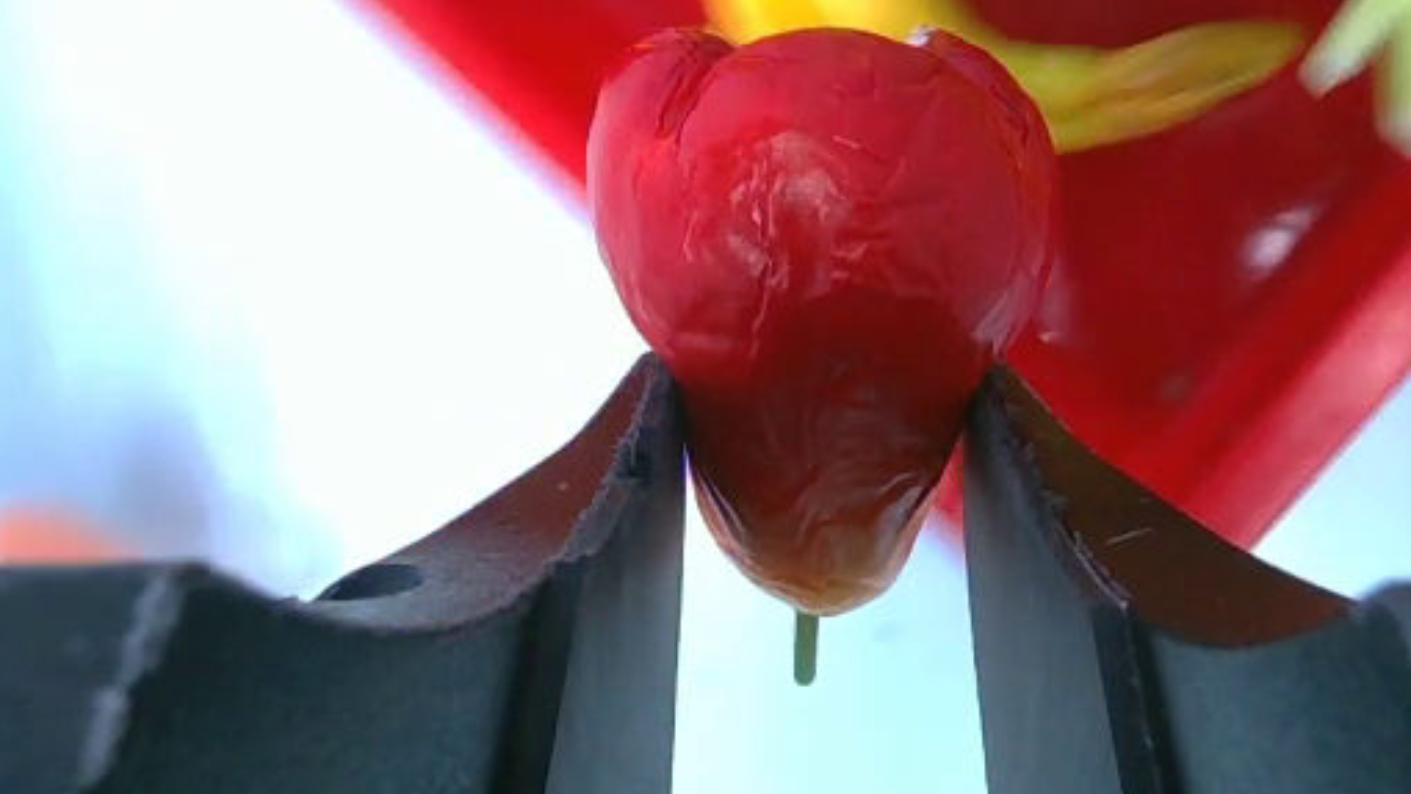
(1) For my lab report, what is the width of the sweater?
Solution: The camera can't see the sweater from here.
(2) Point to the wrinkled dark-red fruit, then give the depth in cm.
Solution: <820, 203>, 10.6 cm
